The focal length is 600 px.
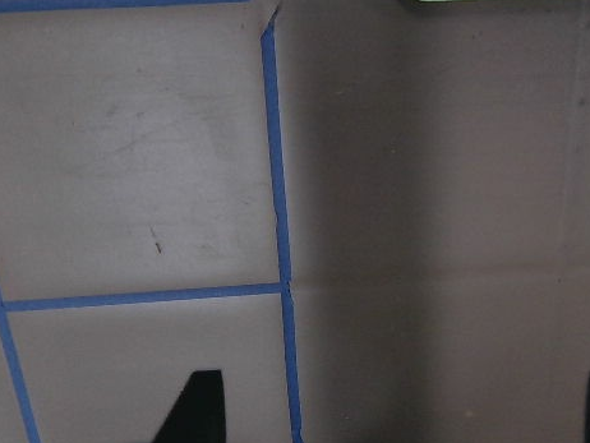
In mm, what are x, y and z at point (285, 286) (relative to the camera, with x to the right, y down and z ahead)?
(-8, 56, 520)

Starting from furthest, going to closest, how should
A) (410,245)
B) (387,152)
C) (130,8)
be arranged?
(410,245) → (387,152) → (130,8)

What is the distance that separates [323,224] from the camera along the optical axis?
497 millimetres

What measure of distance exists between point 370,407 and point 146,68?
0.362 meters

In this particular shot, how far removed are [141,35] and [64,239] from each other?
0.179 meters

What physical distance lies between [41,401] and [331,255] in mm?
294

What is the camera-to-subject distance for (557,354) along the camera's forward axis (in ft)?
1.785

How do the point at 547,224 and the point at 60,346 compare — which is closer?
the point at 547,224

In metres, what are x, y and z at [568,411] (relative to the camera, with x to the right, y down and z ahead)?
(0.267, 0.186, 0.569)

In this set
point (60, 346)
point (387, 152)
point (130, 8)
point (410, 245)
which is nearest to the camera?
point (130, 8)

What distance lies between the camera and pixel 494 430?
57.8 cm

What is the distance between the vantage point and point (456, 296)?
0.522m

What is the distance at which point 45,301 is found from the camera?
20.75 inches

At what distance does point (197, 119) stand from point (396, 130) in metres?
0.155

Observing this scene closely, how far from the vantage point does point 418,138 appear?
1.534 feet

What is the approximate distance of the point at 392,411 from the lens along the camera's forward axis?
22.43 inches

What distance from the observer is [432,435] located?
580 mm

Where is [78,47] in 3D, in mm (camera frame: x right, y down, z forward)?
(-157, -127, 444)

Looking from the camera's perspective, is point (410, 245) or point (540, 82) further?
point (410, 245)

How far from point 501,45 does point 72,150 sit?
0.339m

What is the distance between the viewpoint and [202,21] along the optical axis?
436 millimetres

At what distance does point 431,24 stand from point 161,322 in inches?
13.14

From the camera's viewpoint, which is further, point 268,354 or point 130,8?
point 268,354
